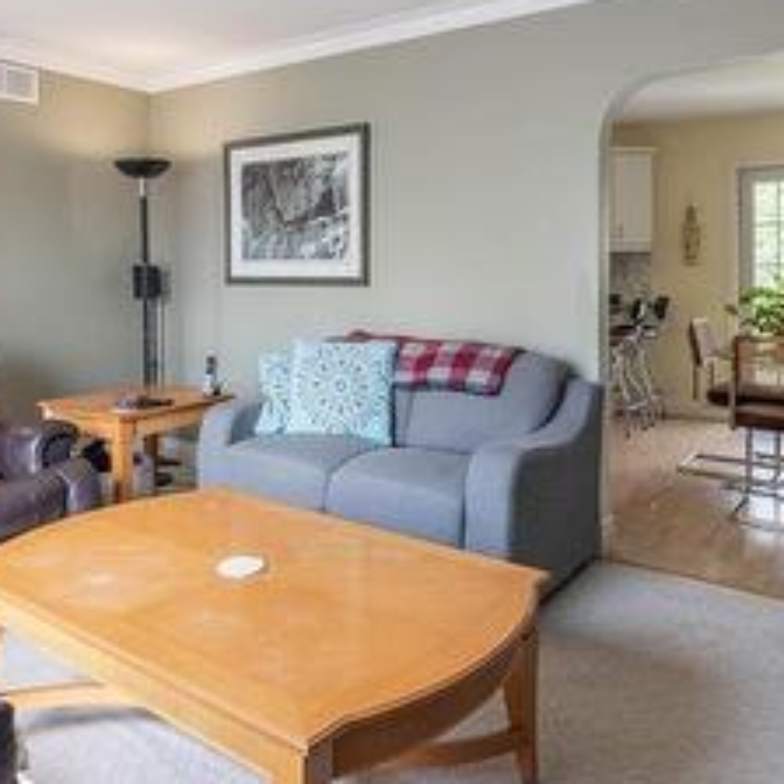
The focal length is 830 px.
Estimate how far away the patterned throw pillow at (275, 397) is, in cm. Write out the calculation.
Edge pixels: (275, 351), (271, 435)
Real span ≈ 37.7 cm
Apparent span = √((275 − 271)² + (435 − 351)²) = 84 px
Depth = focal length × real span ÷ apparent span = 830 × 37.7 ÷ 84 = 372.5 cm
